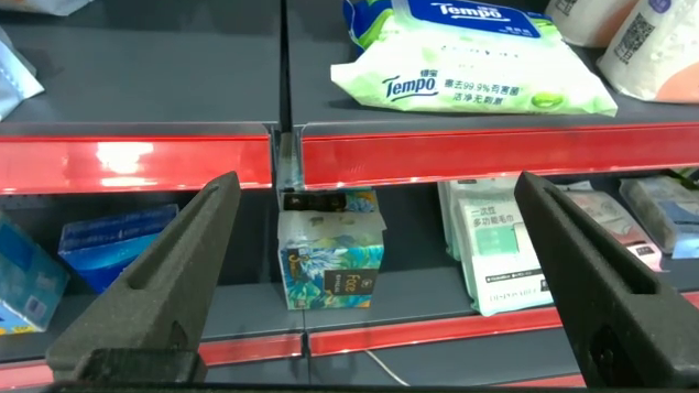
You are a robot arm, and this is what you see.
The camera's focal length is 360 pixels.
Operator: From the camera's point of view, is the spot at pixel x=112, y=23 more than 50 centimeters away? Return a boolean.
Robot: false
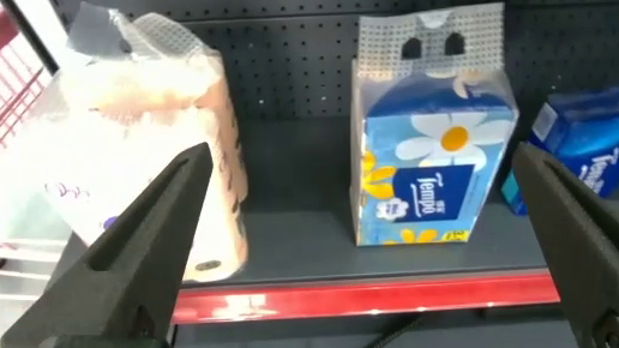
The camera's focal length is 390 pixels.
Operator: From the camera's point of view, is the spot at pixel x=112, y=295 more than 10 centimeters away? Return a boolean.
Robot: false
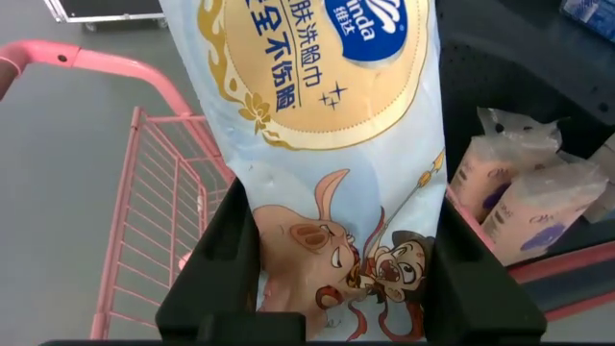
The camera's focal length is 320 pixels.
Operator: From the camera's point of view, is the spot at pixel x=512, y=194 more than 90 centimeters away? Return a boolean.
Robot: false
